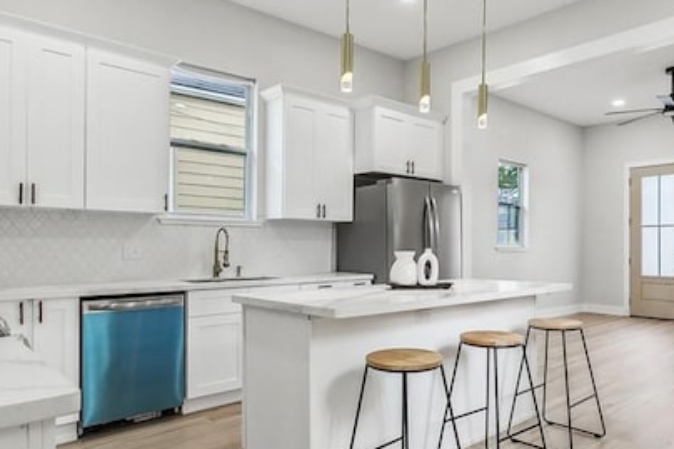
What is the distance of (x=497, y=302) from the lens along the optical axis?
10.4ft

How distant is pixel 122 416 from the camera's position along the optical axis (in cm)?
347

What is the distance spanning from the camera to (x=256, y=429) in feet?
8.59

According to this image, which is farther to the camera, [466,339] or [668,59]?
[668,59]

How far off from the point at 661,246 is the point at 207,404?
680 centimetres

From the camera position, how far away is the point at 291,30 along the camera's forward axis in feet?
16.8

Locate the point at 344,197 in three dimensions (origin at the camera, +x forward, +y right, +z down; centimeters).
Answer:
(505, 9, -24)

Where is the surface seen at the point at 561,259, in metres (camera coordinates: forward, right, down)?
(7.86, 3.51, 0.54)

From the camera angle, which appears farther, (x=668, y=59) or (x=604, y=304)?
(x=604, y=304)

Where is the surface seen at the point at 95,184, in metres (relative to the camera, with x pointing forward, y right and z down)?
(3.74, -1.55, -0.25)

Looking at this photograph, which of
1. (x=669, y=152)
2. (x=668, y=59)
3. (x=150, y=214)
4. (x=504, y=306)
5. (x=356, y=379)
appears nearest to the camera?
(x=356, y=379)

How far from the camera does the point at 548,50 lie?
4.54m

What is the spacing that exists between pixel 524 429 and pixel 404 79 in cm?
419

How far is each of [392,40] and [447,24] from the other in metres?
0.67

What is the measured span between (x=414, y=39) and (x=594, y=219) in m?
4.76

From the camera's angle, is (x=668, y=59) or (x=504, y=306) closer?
(x=504, y=306)

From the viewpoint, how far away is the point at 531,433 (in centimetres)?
310

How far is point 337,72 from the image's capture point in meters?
5.44

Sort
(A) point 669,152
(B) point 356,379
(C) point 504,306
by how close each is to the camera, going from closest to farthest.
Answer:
(B) point 356,379 < (C) point 504,306 < (A) point 669,152

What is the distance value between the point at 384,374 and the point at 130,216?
8.16ft

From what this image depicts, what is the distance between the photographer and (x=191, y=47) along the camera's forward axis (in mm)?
4531

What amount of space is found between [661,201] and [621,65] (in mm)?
2868

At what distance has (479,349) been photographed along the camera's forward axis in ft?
9.97
